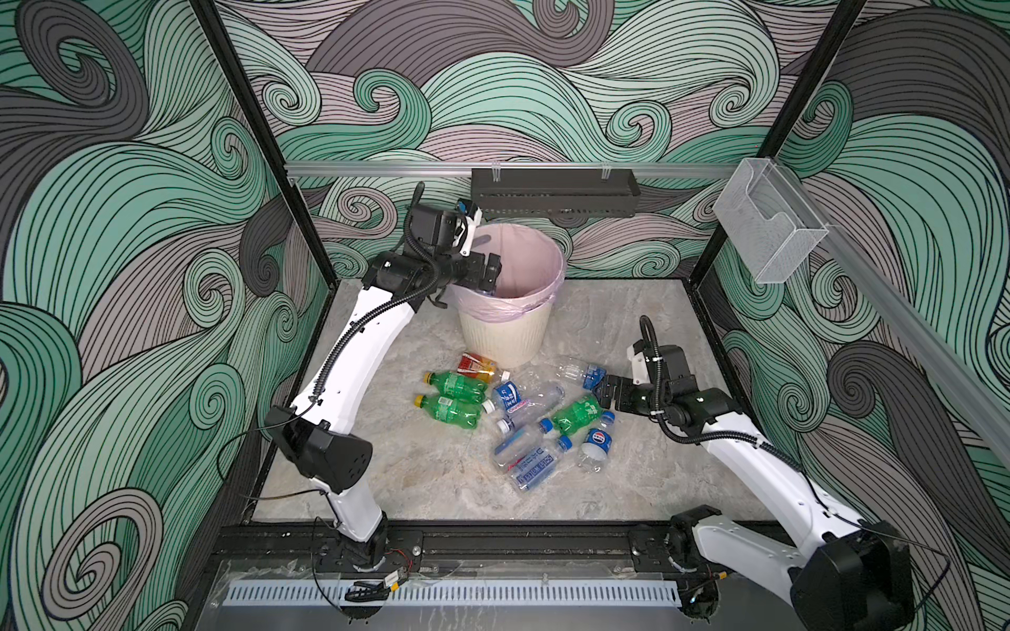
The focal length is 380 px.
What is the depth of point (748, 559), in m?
0.531
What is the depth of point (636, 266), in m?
1.252
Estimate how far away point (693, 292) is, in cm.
126.4
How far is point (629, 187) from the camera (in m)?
0.961
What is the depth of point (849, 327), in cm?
73.5
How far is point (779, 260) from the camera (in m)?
0.803
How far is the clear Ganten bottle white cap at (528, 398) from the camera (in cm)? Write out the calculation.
Edges: (491, 398), (564, 398)
Real size ≈ 17.9 cm
Size in pixels = 564 − 491 = 73 px
Depth = focal length × real size / size in pixels = 380 × 17.9 / 73 = 93.2 cm
